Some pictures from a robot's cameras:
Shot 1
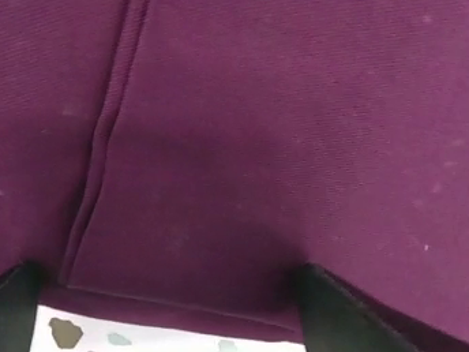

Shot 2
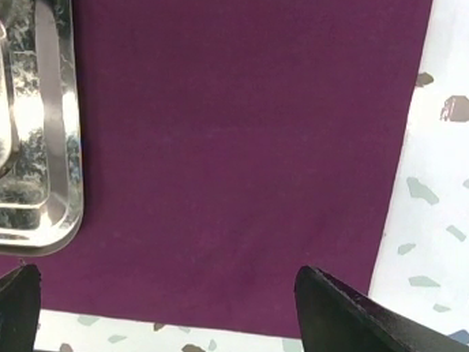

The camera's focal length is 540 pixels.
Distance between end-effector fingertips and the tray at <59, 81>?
The Euclidean distance from the gripper fingertips to the tray at <59, 81> is 13.5 cm.
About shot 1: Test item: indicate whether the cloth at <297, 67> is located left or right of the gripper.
The cloth at <297, 67> lies to the gripper's right.
